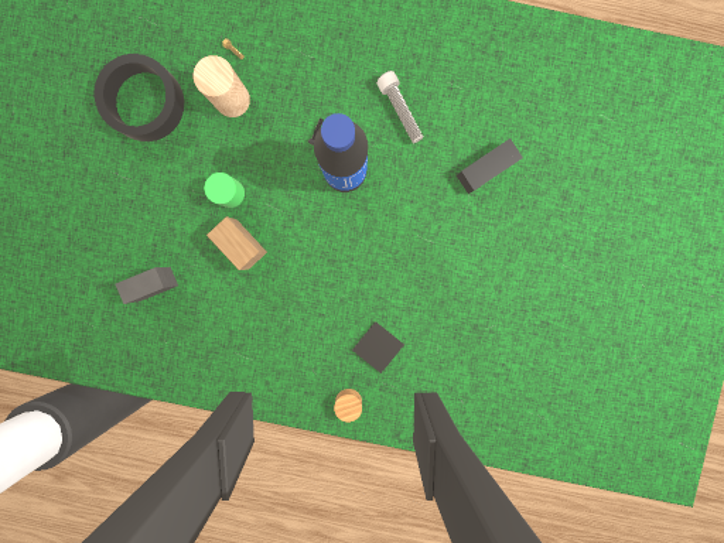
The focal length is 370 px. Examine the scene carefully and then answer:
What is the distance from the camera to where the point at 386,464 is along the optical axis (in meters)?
1.15

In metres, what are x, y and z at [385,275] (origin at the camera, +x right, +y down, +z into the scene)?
(0.031, 0.005, 0.478)

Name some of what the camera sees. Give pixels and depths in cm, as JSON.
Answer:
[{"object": "cylinder", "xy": [348, 405], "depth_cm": 46.3}, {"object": "bottle", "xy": [341, 154], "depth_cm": 34.5}, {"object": "bolt", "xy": [399, 103], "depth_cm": 45.2}, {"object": "tile", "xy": [378, 347], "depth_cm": 47.5}, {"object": "block", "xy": [236, 243], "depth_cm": 43.7}]

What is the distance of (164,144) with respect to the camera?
47.1cm

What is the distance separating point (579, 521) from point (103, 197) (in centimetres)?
152.1

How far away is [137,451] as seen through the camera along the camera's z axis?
114.9 centimetres

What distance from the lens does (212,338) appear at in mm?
480

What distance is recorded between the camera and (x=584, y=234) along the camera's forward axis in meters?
0.48

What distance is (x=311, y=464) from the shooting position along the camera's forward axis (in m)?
1.15

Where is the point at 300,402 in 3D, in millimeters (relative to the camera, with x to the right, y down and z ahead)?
(-81, 173, 484)

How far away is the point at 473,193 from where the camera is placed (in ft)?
1.56

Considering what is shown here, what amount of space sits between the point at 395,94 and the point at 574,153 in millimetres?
244

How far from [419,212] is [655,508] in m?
1.38

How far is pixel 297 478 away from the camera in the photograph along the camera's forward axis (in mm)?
1154

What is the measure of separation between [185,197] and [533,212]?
0.45 metres
